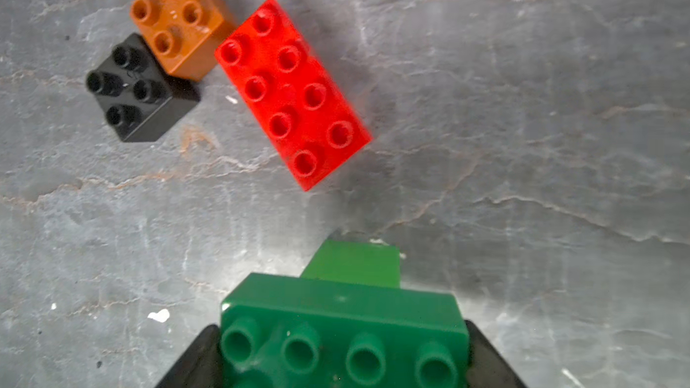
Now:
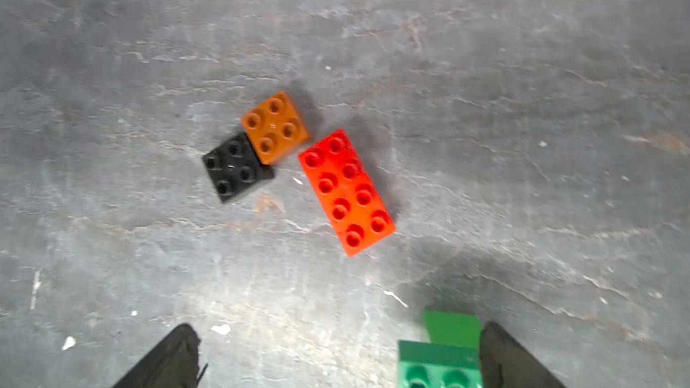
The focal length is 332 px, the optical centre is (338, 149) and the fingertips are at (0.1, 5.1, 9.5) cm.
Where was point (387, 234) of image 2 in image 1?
[357, 149]
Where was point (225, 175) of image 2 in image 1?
[119, 99]
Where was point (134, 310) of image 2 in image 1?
[53, 303]
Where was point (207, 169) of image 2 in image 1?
[94, 94]
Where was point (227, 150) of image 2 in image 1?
[113, 60]
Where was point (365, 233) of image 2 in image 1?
[323, 151]
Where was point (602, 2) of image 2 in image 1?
out of view
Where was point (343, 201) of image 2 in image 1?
[284, 108]
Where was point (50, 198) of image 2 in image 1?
out of view
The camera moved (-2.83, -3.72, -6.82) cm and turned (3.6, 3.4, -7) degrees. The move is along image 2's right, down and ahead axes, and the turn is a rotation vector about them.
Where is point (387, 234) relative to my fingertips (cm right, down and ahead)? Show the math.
Match in image 1: (357, 149)
Lens distortion: small, but non-square pixels can throw off triangulation
Depth ≈ 18.9 cm
Right of the camera ≈ 2.8 cm
Down from the camera ≈ 4.5 cm
Offset = (right, down, depth) − fingertips = (2.8, 4.5, 18.9) − (0.1, 5.1, 9.5) = (2.7, -0.6, 9.4) cm
Between the fingers? no
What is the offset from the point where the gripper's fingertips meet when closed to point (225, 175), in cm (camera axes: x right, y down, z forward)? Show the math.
Match in image 1: (119, 99)
Lens distortion: small
Without the rotation = (119, 99) rotated by (-3.6, -3.4, 7) degrees = (99, 90)
Disparity in x = 99 − 225 = -126 px
Pixels from centre = 99 − 338 = -239 px
Depth = (focal length × move right − pixels from centre × move ahead) / disparity = (332 × (-2.83) − (-239) × (-6.82)) / (-126) = (-939.56 − 1629.98) / (-126) = -2569.54 / (-126) = 20.4 cm
Right of the camera = (x − centre x) × depth / focal length = (225 − 338) × 20.4 / 332 = -6.9 cm
Down from the camera = (y − centre y) × depth / focal length = (175 − 149) × 20.4 / 332 = 1.6 cm
Offset = (right, down, depth) − fingertips = (-6.9, 1.6, 20.4) − (0.1, 5.1, 9.5) = (-7.0, -3.5, 10.9) cm
Between the fingers? no
